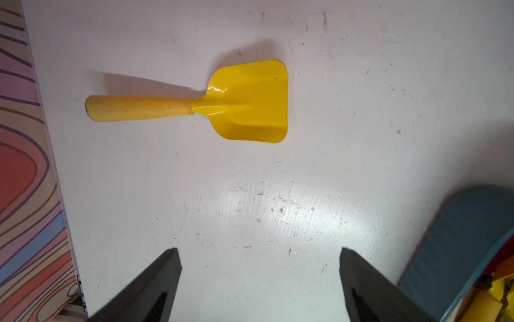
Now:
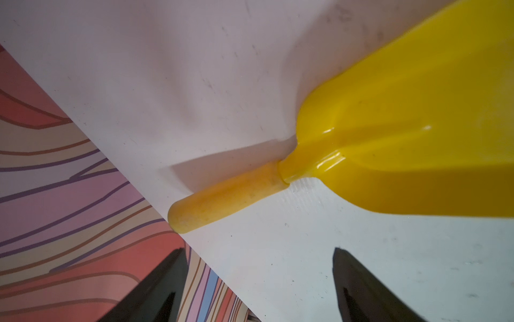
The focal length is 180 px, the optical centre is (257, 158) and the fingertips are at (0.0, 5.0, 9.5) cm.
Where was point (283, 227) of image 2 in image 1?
[171, 154]
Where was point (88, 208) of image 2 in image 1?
out of view
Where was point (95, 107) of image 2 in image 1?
out of view
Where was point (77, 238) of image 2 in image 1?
out of view
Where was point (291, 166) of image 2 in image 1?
[198, 102]
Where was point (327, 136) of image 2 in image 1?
[220, 96]
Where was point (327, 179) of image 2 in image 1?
[212, 119]
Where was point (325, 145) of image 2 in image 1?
[218, 100]
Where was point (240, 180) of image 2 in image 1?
[164, 97]
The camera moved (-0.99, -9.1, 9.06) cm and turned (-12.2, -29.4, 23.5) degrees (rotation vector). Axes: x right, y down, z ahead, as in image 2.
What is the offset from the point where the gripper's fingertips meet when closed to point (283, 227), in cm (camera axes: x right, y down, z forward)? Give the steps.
Same point in image 1: (171, 154)
Lens distortion: small
Corrected for the turn = (171, 154) rotated by (12.2, 29.4, -23.5) degrees = (264, 131)
Parallax in y = 131 − 227 = -96 px
Pixels from centre = 131 − 158 = -27 px
Depth = (focal length × move down − pixels from centre × move ahead) ÷ parallax = (180 × (-9.1) − (-27) × 9.06) ÷ (-96) = (-1638 − (-244.62)) ÷ (-96) = -1393.38 ÷ (-96) = 14.5 cm
Right of the camera ≈ 2.1 cm
Down from the camera ≈ 5.2 cm
From the fingertips = (right, down, depth) − fingertips = (2.1, 5.2, 14.5) − (0.0, 5.0, 9.5) = (2.1, 0.2, 5.0) cm
Would the fingertips close on that exact spot? no
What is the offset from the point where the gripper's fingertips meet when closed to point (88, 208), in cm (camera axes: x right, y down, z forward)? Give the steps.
Same point in image 1: out of view, so can't triangulate
Depth by eye ≈ 21.4 cm
Right of the camera ≈ -20.2 cm
Down from the camera ≈ 5.6 cm
From the fingertips = (right, down, depth) − fingertips = (-20.2, 5.6, 21.4) − (0.0, 5.0, 9.5) = (-20.2, 0.6, 11.9) cm
Would the fingertips close on that exact spot? no
